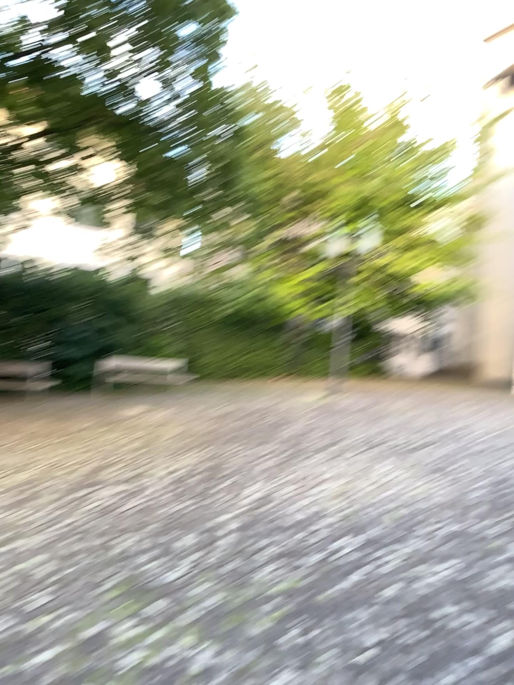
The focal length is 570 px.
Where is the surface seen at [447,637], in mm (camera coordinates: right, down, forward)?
(839, 1326, 2496)

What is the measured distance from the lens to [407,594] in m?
2.91

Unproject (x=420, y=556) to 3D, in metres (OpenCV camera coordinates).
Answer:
(0.99, 1.33, 3.42)

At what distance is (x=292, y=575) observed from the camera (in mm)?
3113

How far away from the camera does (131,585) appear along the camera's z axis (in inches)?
117

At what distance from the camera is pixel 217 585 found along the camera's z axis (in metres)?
2.97

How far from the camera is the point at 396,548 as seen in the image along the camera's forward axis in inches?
139

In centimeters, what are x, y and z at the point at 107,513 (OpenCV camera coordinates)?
(-108, 130, 413)

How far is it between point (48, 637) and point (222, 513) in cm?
183

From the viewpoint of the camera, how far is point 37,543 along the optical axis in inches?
140

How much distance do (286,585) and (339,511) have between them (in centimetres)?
137

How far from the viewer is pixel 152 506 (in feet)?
14.2

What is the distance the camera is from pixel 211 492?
15.5ft

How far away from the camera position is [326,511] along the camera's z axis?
427 centimetres
